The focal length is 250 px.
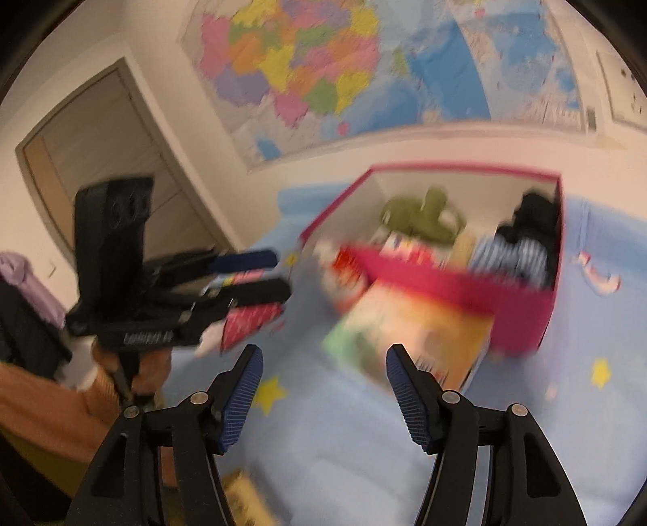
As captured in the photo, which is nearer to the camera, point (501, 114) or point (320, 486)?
point (320, 486)

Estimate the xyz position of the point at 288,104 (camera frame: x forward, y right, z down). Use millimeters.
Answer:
(437, -82, -395)

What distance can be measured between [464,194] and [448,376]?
9.75 inches

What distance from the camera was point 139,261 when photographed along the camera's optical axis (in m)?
0.158

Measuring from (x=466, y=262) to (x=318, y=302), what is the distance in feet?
0.680

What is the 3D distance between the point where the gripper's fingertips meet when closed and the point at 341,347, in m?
0.085

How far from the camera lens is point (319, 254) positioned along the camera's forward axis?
22.6cm

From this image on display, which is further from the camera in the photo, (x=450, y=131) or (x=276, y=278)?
(x=450, y=131)

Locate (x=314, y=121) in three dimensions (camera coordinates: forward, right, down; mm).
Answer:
(431, -22, -336)

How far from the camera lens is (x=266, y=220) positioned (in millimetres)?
1008

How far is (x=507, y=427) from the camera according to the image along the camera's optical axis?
0.181 feet

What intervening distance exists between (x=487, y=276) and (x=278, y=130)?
58.5 cm

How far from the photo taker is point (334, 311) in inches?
12.81

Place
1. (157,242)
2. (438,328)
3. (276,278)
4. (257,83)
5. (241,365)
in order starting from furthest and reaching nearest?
(157,242)
(257,83)
(438,328)
(276,278)
(241,365)

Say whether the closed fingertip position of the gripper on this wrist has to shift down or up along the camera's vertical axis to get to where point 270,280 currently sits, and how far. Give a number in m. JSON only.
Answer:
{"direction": "up", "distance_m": 0.040}

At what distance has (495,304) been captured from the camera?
15.2 centimetres

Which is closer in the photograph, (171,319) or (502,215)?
(171,319)

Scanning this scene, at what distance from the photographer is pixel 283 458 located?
20.0 cm

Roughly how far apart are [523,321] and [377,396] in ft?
0.476

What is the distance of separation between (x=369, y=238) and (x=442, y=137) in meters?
0.202

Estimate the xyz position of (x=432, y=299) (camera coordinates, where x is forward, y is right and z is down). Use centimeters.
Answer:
(20.3, 9.3, 1.2)

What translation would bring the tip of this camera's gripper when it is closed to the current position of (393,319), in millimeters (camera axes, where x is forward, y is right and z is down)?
(74, 56, -8)

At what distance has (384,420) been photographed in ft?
0.638

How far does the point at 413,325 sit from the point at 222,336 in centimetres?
31.9

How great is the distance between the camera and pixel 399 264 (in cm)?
20.5

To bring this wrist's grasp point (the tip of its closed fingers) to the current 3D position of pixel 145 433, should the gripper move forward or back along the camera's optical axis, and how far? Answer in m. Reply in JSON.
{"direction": "back", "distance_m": 0.075}

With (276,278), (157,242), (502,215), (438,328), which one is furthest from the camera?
(157,242)
